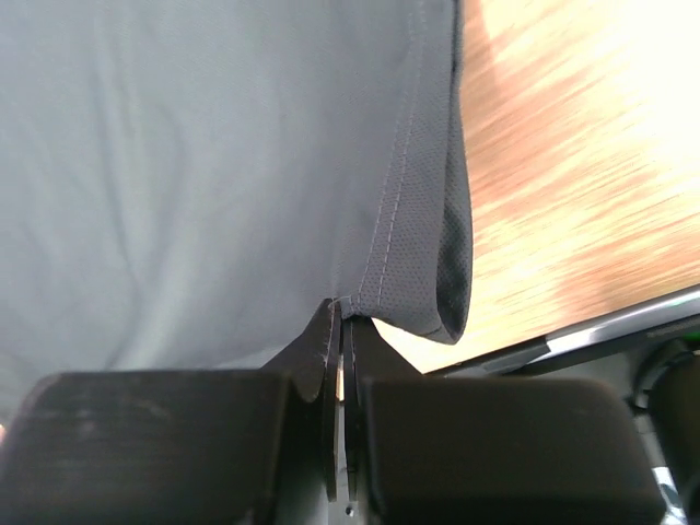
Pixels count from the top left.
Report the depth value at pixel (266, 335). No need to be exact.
273 millimetres
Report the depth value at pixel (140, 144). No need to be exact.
240 millimetres
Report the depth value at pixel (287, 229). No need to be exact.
236 millimetres
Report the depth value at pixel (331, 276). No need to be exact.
238 millimetres
